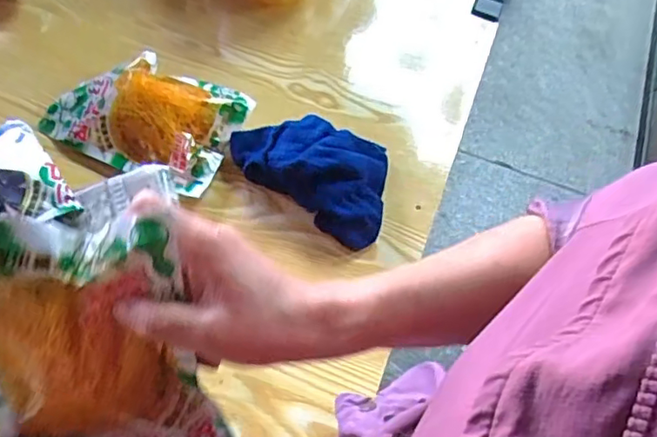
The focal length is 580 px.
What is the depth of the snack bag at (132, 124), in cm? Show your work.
Opposite edges: (55, 99), (216, 173)
True size ≈ 20.8 cm
Size in pixels = sqrt((216 - 55)^2 + (173 - 99)^2) = 177 px
Depth = focal length * true size / size in pixels = 580 * 20.8 / 177 = 68.2 cm
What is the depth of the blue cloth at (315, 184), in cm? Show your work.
Opposite edges: (232, 133), (379, 233)
True size ≈ 19.7 cm
Size in pixels = sqrt((379 - 232)^2 + (233 - 133)^2) = 178 px
Depth = focal length * true size / size in pixels = 580 * 19.7 / 178 = 64.2 cm
